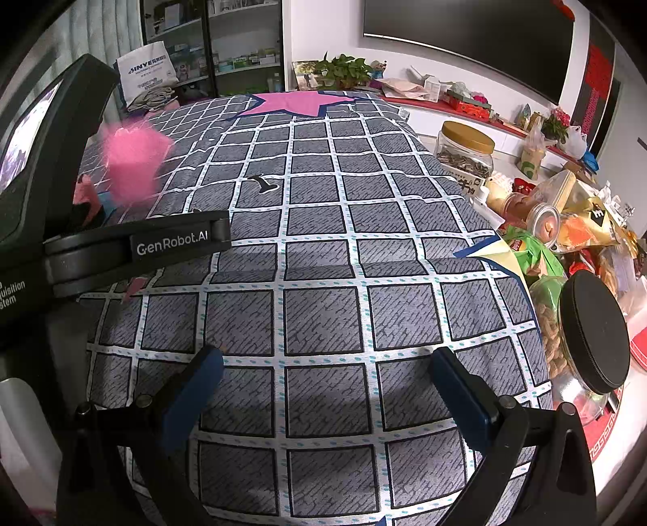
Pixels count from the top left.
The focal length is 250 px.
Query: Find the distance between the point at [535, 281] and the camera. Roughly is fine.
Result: 24 cm.
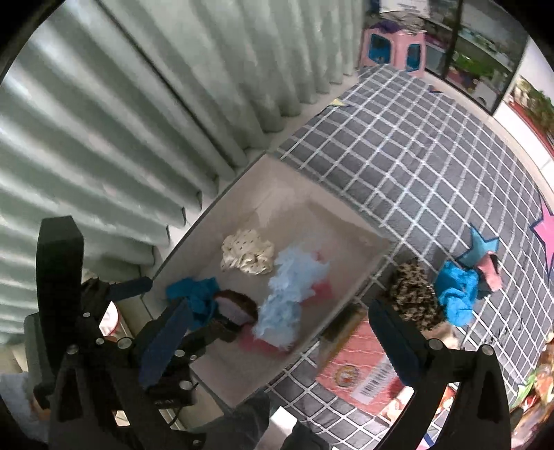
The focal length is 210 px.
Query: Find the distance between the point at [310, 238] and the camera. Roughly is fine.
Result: 32 cm.
